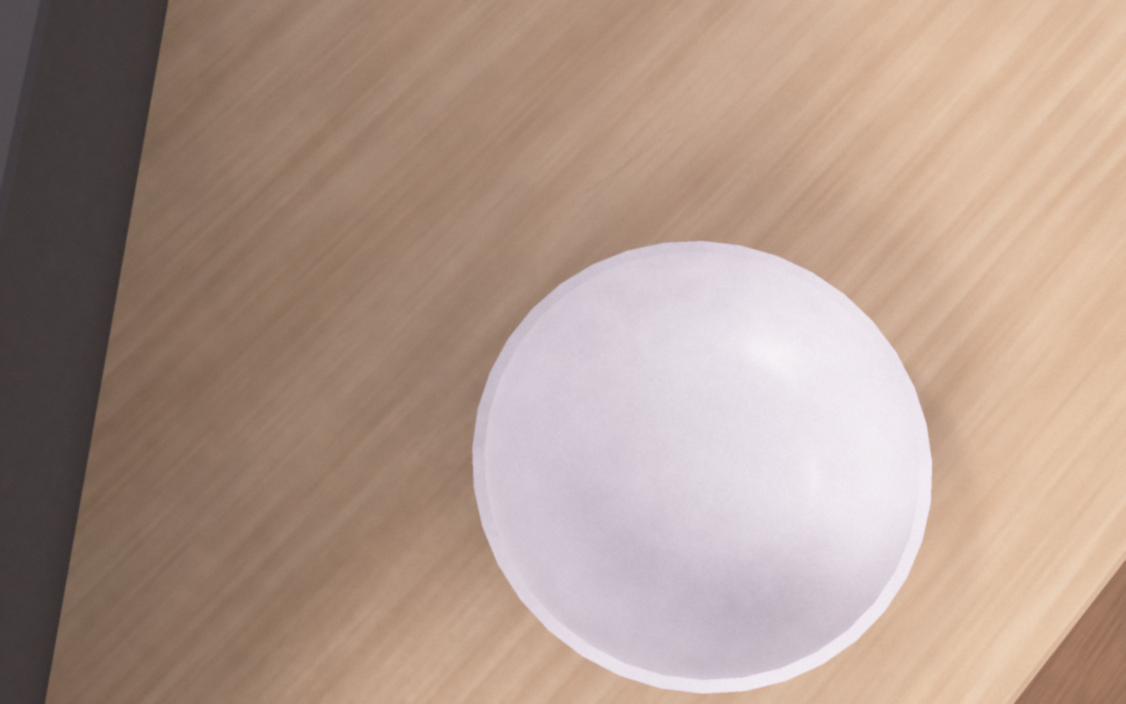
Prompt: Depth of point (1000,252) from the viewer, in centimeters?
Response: 37.6 cm from the camera.

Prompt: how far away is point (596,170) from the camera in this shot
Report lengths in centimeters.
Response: About 38.1 cm from the camera.

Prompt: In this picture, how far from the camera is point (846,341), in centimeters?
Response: It's 34.1 cm away.

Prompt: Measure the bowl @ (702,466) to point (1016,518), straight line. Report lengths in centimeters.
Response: Looks like 8.7 cm.

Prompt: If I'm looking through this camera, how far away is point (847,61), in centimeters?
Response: Approximately 39.3 cm.

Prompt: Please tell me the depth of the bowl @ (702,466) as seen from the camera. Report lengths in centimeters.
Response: That's 35.1 cm.

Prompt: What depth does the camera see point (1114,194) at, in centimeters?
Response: Maybe 38.2 cm.

